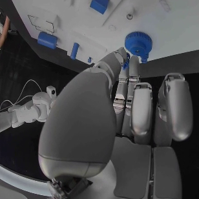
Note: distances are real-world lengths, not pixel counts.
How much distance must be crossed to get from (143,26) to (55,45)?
25.8cm

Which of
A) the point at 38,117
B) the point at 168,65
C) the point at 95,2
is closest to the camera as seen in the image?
the point at 95,2

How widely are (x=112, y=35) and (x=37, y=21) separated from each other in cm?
17.8

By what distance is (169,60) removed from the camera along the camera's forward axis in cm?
17.9

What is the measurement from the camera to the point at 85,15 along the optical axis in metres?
0.122

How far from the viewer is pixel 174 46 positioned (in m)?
0.121

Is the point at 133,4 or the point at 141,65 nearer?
the point at 133,4

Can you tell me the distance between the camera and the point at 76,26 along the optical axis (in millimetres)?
164

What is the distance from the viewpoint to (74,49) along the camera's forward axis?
209mm

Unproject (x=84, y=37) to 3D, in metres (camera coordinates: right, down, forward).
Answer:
(-0.040, -0.125, 0.193)

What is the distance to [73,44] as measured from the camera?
0.687ft

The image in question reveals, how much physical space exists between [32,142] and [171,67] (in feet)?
5.445

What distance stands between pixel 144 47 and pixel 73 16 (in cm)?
15.3

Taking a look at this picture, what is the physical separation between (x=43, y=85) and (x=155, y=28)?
1460mm

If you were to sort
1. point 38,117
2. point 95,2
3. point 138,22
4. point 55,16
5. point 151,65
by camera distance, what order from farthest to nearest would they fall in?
1. point 38,117
2. point 151,65
3. point 55,16
4. point 138,22
5. point 95,2

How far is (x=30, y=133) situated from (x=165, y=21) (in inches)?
61.87

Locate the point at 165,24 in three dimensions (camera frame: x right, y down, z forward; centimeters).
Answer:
(10.6, -9.2, 9.0)

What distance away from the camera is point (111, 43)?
19.7cm

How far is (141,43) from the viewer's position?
0.457 ft

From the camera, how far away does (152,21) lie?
0.097 meters

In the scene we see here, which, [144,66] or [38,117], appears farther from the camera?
[38,117]

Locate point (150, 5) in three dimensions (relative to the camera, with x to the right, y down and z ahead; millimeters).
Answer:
(70, -101, 75)

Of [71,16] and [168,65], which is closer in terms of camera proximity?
[71,16]
